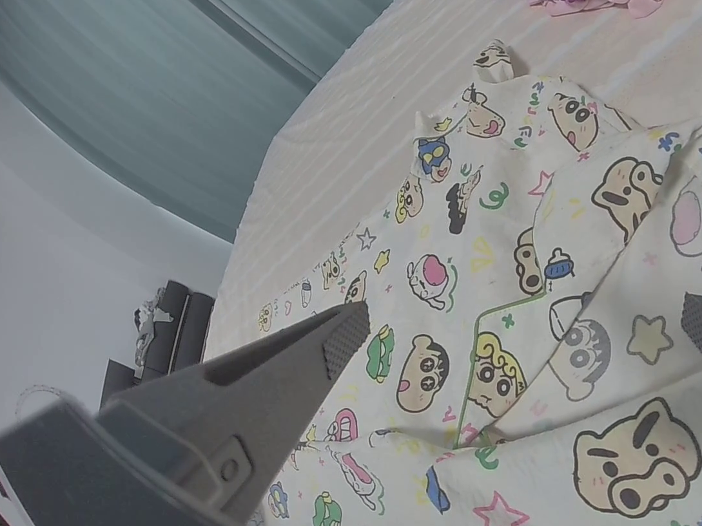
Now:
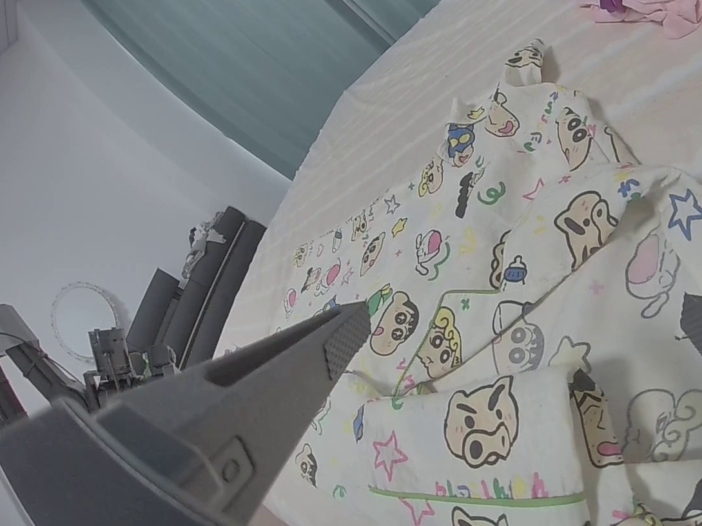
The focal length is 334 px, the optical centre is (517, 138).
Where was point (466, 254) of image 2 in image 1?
[483, 268]
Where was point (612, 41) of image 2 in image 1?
[576, 30]
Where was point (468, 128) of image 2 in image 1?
[439, 141]
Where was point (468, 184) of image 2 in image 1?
[457, 196]
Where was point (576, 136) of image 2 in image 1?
[579, 116]
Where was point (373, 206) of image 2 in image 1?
[343, 246]
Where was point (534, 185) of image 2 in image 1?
[537, 180]
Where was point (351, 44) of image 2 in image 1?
[273, 88]
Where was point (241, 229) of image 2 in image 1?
[187, 304]
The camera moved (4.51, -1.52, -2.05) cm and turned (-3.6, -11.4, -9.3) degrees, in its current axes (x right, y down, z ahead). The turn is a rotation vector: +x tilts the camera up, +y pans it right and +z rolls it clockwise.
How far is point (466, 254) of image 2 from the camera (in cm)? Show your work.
In image 1: (483, 268)
Lens distortion: small
Corrected for the turn = (483, 268) rotated by (3.6, 11.4, 9.3) degrees = (531, 242)
Disparity in x = 531 - 466 = 65 px
Pixels from centre = 531 - 517 = 14 px
Depth = (focal length * move right - pixels from centre * move ahead) / disparity = (334 * 4.51 - 14 * (-2.05)) / 65 = (1506.34 - (-28.7)) / 65 = 1535.04 / 65 = 23.6 cm
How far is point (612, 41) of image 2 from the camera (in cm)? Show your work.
In image 1: (576, 30)
Lens distortion: small
Corrected for the turn = (576, 30) rotated by (3.6, 11.4, 9.3) degrees = (670, 16)
Disparity in x = 670 - 612 = 58 px
Pixels from centre = 670 - 517 = 153 px
Depth = (focal length * move right - pixels from centre * move ahead) / disparity = (334 * 4.51 - 153 * (-2.05)) / 58 = (1506.34 - (-313.65)) / 58 = 1819.99 / 58 = 31.4 cm
